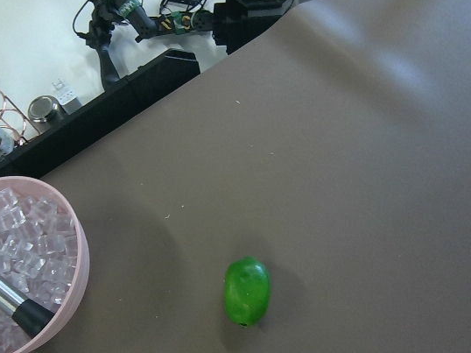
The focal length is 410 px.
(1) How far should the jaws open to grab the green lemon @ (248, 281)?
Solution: 1.8 in
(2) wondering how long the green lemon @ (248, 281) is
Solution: 2.8 in
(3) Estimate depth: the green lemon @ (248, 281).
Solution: 16.5 in
